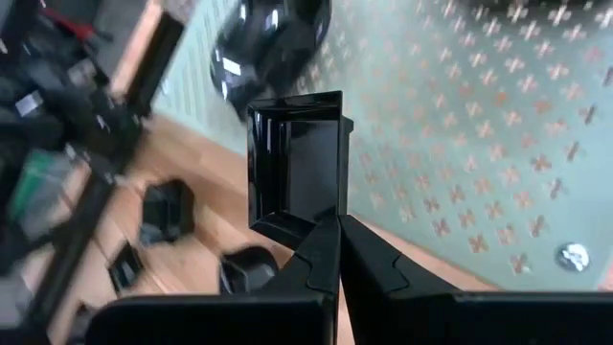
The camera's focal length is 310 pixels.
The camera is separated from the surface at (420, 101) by 15.5 centimetres.
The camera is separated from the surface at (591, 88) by 12.1 centimetres.
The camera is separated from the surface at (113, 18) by 291.3 centimetres.
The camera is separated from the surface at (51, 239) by 49.7 centimetres.
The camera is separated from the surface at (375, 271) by 6.6 centimetres.
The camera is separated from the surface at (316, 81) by 19.2 centimetres.
